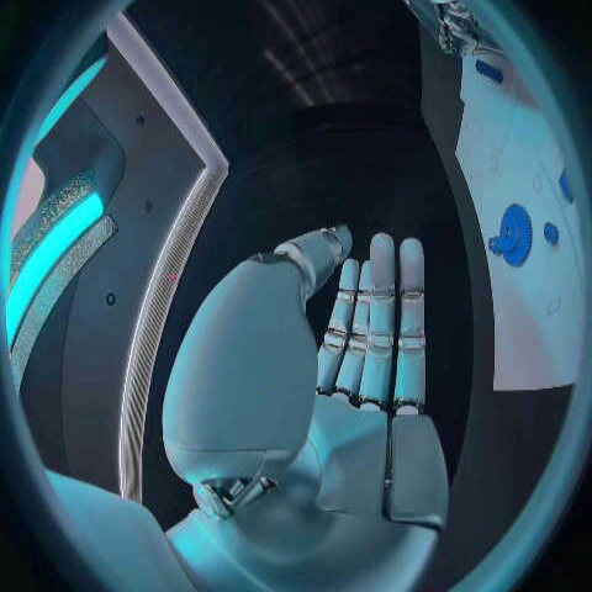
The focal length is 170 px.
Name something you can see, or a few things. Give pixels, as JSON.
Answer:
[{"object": "board", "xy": [518, 173]}, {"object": "gear", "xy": [509, 236]}]

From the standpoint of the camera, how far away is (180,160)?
4.073 feet

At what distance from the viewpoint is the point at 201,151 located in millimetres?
1423
